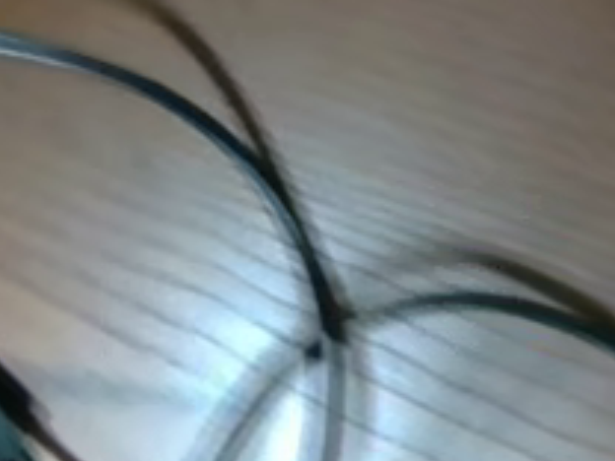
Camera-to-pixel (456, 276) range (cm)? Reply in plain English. Looks like 23.4 cm.
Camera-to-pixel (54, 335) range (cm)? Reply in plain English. Looks like 26.4 cm.
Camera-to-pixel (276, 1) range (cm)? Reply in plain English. Looks like 23.3 cm.
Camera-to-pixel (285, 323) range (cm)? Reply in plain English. Looks like 24.6 cm.
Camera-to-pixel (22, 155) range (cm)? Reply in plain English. Looks like 25.7 cm.
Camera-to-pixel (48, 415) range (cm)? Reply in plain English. Looks like 27.0 cm.
